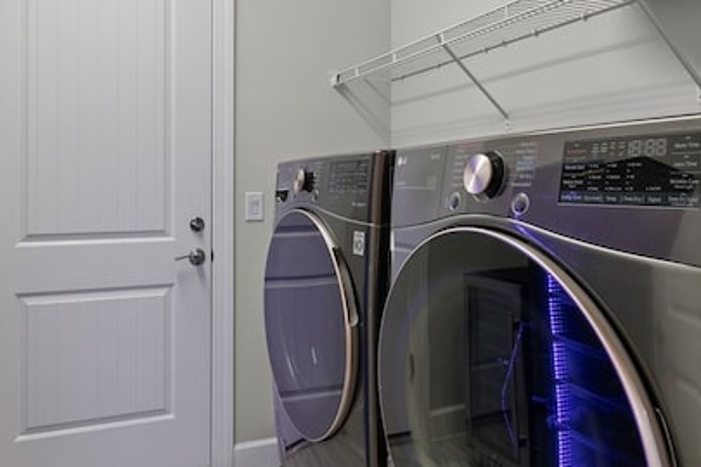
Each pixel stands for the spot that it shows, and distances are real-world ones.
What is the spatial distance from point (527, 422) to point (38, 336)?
69.3 inches

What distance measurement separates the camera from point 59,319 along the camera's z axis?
213 cm

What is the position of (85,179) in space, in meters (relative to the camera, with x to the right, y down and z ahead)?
(-0.94, -0.19, 2.13)

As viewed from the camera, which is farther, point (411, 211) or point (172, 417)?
point (172, 417)

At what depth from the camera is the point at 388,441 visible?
1.24 meters

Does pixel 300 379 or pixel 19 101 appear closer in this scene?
pixel 300 379

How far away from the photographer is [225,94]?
2315mm

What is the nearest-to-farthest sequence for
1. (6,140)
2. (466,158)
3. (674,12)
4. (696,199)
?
(696,199) → (466,158) → (674,12) → (6,140)

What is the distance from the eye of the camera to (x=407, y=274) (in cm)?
117

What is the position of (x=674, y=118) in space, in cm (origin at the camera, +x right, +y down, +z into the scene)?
(37, -13, 74)

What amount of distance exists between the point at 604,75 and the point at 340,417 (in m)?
1.12

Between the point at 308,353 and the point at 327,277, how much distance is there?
0.82 ft

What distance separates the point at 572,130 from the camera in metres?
0.85

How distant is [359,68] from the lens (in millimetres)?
2403

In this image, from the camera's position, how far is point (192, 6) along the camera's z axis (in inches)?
88.7

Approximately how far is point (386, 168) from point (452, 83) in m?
1.08

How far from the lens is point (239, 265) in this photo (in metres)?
2.40

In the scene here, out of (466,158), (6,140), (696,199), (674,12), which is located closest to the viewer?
(696,199)

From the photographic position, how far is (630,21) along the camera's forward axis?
1615mm

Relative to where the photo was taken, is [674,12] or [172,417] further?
[172,417]

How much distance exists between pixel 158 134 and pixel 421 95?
102cm

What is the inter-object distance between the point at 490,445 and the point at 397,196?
46 centimetres

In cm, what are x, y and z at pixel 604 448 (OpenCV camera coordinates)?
(31, 26, 83)
